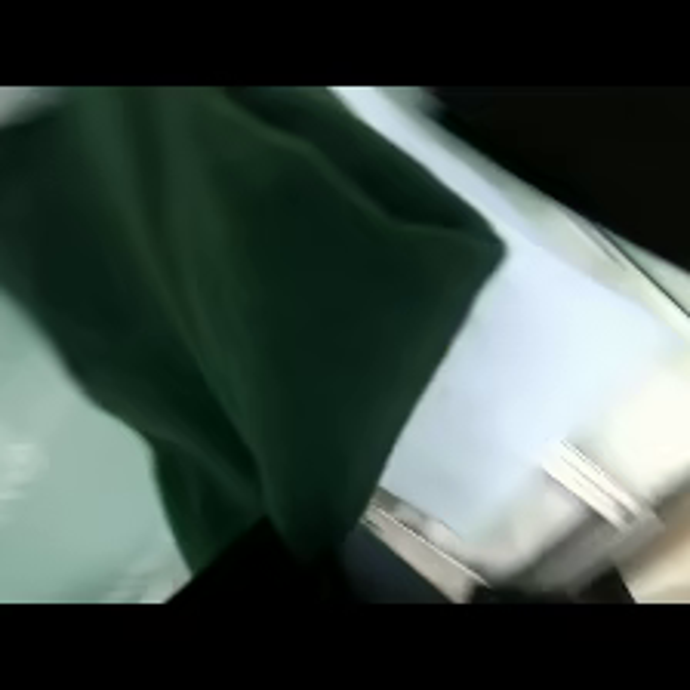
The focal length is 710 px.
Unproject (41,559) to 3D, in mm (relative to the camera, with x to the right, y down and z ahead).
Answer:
(-187, 128, 513)

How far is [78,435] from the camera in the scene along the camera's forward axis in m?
0.473

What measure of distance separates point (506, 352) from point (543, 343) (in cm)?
2.3

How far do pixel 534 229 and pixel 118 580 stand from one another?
37.1 centimetres

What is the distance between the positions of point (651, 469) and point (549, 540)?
0.082 metres

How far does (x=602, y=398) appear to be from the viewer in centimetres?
45.0

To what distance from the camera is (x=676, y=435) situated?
458mm

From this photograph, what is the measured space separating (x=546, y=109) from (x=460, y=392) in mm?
172

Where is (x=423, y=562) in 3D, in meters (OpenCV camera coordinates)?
(0.088, 0.127, 0.500)

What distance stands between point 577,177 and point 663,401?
157 millimetres

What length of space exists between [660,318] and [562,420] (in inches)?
3.33

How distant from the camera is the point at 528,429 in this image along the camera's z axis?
46.0cm

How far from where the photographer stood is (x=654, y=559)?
0.491 m

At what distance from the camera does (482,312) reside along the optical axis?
0.431 metres

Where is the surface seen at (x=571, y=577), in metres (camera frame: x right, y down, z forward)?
(0.192, 0.137, 0.499)

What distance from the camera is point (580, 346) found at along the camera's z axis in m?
0.437

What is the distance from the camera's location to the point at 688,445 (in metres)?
0.460

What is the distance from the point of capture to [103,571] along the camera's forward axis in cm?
51.4
